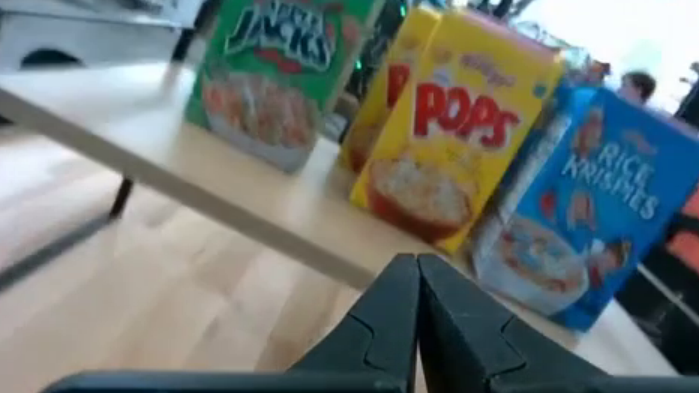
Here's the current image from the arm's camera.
Camera-to-point 200,263 range in cm? No need to be exact. Format: JSON
=> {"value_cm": 44}
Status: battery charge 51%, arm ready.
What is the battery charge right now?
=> The battery charge is 51%.
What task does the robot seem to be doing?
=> Reaching for cereal boxes
Am I right that point 440,387 is closer to the camera than point 291,243, or not? Format: JSON
=> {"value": true}
Is the green box @ 287,47 nearer the camera than point 327,293, or is it the reverse? Format: JSON
=> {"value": "green box @ 287,47"}
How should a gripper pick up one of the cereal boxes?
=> Grip it gently by its narrow sides so the thin cardboard isn't crushed.
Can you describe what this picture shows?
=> A tilted, blurry view shows colorful cereal boxes standing on a light wooden surface, with dark gripper fingers at the bottom edge.
